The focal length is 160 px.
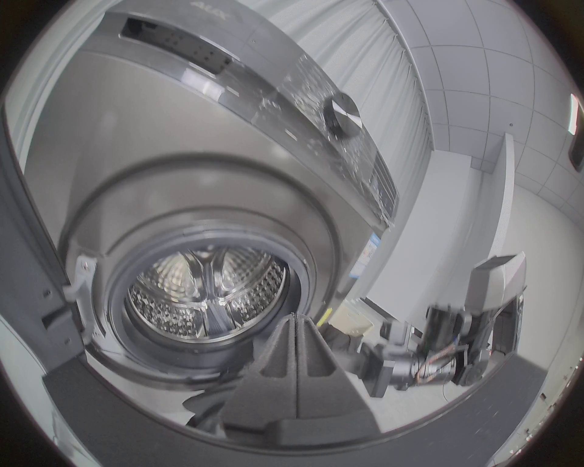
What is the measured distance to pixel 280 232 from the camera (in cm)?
21.0

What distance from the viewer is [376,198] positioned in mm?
279

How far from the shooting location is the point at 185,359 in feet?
0.742

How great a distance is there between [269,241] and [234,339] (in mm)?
306

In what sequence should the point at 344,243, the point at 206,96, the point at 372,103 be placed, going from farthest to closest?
the point at 372,103
the point at 344,243
the point at 206,96

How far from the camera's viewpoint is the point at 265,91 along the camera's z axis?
11.6cm

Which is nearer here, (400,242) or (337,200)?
(337,200)

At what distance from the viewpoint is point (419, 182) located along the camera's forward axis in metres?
1.955

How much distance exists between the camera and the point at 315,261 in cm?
27.5

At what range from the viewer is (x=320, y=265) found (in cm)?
28.5

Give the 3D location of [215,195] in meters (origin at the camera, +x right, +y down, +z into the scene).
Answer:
(-0.077, -0.039, 0.149)

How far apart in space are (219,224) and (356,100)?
46.40 inches

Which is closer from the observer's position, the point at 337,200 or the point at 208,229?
the point at 208,229

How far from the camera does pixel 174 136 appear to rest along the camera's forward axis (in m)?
0.100

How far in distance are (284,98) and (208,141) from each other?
84 mm

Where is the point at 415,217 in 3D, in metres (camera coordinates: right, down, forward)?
(1.927, -0.243, 2.050)

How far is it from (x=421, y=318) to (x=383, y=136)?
8.004 feet

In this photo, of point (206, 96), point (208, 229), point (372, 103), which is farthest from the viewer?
point (372, 103)

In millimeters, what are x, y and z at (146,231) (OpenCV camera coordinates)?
(-141, -2, 121)

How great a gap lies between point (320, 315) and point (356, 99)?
47.93 inches

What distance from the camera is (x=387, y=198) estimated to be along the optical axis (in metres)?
0.311

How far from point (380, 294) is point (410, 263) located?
657mm

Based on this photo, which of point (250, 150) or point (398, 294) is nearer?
point (250, 150)
